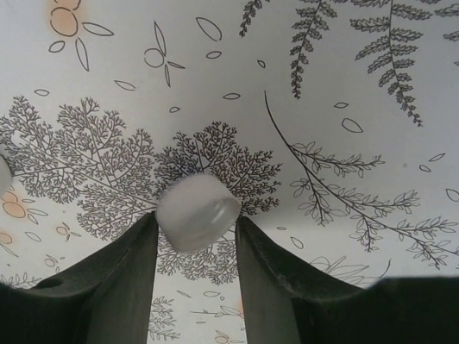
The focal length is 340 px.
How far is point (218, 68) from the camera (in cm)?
11.4
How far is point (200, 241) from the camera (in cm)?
13.8
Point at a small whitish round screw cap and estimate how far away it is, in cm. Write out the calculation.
Pixel: (197, 209)
Edges: (167, 238), (224, 185)
Size in pixels = sqrt((224 - 167)^2 + (238 - 185)^2) = 78 px
Physical size ≈ 3.2 cm
Distance from the camera = focal length * physical size / size in pixels = 340 * 3.2 / 78 = 13.9 cm
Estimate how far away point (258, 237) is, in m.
0.112
